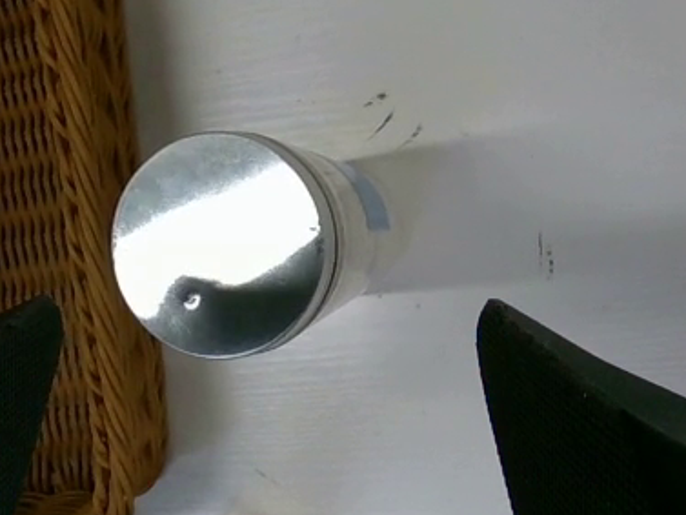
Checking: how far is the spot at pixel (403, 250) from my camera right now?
32 cm, roughly.
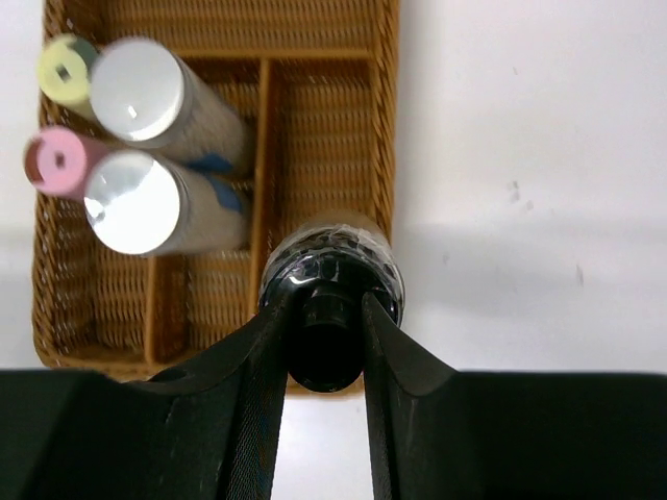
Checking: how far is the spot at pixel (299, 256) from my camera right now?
15 cm, roughly.
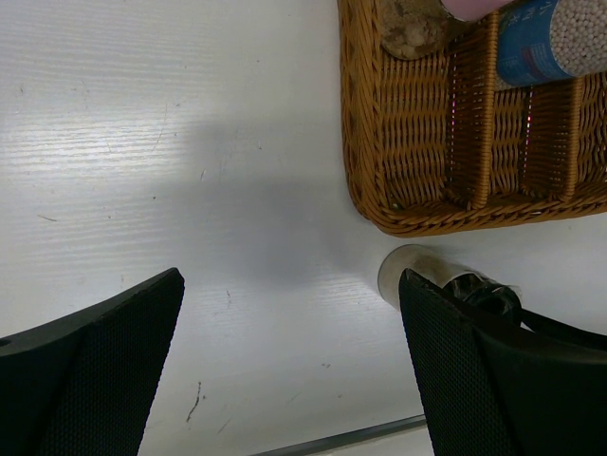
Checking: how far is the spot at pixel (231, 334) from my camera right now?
33 cm, roughly.
